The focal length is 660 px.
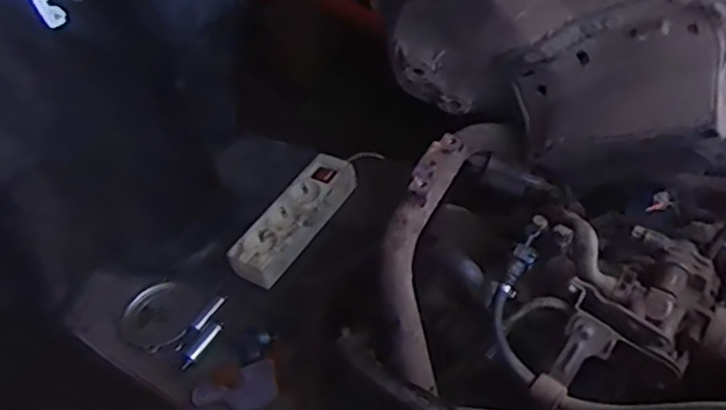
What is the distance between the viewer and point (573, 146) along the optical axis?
1.653ft

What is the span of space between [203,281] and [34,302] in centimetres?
18.5

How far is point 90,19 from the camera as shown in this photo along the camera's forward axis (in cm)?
61.1

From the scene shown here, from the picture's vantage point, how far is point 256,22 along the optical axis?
4.172 feet

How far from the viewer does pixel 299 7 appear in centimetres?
125.7

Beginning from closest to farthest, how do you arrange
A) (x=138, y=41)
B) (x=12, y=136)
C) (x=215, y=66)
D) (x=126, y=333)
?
(x=12, y=136) → (x=138, y=41) → (x=126, y=333) → (x=215, y=66)

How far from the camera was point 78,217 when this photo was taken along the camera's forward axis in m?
0.703

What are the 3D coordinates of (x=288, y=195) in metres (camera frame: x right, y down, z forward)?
(-0.090, -0.011, 0.794)

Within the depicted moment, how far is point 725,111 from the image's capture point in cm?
44.6

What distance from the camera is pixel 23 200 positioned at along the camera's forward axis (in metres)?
0.650

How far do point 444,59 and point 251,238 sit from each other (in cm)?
32.8

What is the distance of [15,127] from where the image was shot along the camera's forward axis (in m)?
0.591

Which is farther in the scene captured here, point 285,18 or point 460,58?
point 285,18

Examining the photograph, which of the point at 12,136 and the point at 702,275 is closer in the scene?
the point at 702,275

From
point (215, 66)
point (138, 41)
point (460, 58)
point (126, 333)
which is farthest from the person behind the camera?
point (215, 66)

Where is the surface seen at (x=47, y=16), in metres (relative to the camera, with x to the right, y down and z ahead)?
(-0.278, -0.166, 0.581)

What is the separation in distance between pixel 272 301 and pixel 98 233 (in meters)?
0.205

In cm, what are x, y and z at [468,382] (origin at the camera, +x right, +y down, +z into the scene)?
(8.2, 13.8, 51.4)

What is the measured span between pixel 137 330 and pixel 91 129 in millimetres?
226

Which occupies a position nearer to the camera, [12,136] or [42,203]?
[12,136]

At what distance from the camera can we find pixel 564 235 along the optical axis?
474 mm

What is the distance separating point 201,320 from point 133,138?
20.5 centimetres

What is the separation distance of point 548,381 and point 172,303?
45.8cm
